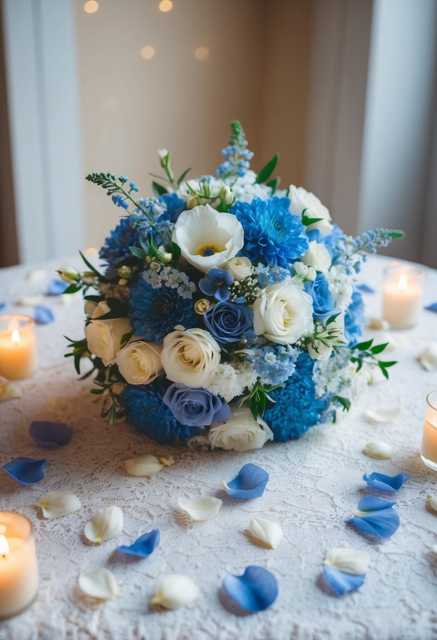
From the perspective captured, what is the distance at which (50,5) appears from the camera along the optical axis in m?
2.41

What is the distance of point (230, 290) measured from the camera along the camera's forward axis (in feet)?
2.82

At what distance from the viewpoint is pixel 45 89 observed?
252cm

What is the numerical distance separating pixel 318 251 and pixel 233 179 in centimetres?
23

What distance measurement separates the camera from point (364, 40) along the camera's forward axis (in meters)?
2.49

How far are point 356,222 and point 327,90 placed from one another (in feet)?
2.10

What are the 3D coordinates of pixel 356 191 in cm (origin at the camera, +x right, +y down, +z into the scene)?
(62, -58, 269)

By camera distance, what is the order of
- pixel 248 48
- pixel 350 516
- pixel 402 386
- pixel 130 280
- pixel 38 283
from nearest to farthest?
pixel 350 516 < pixel 130 280 < pixel 402 386 < pixel 38 283 < pixel 248 48

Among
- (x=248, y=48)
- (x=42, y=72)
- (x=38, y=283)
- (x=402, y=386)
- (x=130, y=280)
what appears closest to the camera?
(x=130, y=280)

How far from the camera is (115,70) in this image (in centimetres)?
275

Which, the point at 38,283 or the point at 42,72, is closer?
the point at 38,283

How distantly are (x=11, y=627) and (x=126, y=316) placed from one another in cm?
45

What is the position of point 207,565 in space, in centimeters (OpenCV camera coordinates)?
(-1, 29, 69)

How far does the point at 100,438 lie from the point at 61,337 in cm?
44

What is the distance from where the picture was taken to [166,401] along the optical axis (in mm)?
870

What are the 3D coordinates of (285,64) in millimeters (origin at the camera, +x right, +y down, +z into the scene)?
(339, -1296, 3016)

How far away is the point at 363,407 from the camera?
108cm

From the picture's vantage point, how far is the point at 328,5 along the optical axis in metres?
2.67

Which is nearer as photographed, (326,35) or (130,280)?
(130,280)

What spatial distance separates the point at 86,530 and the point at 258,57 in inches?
114

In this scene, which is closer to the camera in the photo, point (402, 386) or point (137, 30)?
point (402, 386)

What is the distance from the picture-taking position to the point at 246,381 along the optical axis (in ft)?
2.78

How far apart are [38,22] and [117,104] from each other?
0.51 metres
